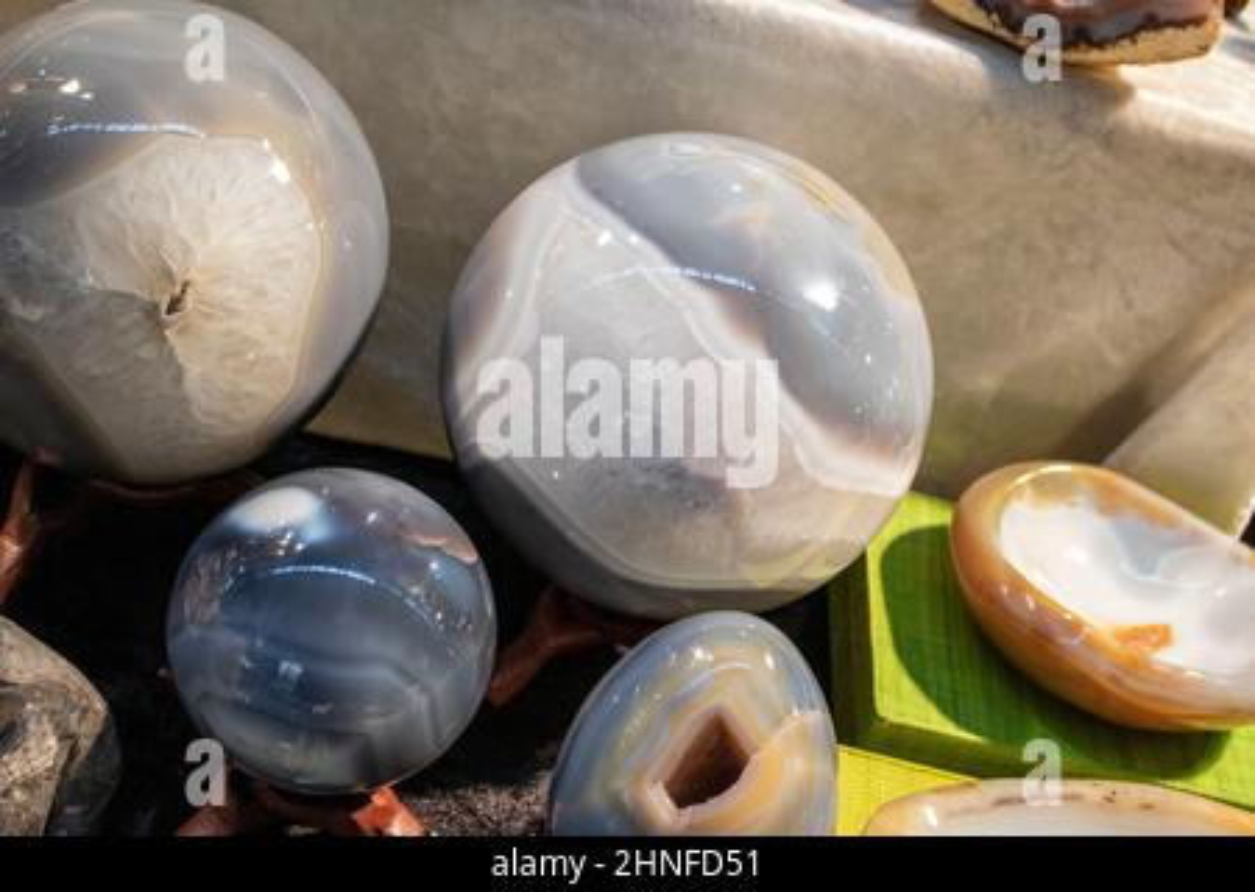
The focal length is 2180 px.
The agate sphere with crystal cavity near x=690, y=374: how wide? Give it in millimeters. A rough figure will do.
Probably around 110 mm.

